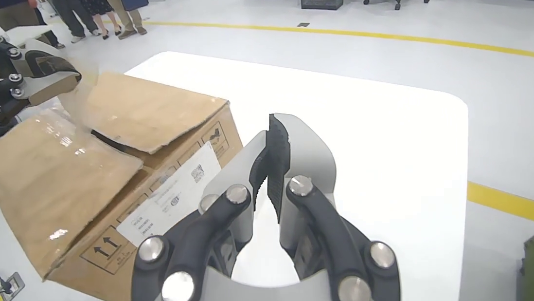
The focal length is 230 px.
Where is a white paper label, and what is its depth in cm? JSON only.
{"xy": [175, 199], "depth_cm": 27.8}
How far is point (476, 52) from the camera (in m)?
1.666
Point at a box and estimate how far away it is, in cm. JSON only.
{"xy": [65, 184], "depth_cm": 23.6}
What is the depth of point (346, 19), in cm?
238.9
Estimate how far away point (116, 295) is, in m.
0.248
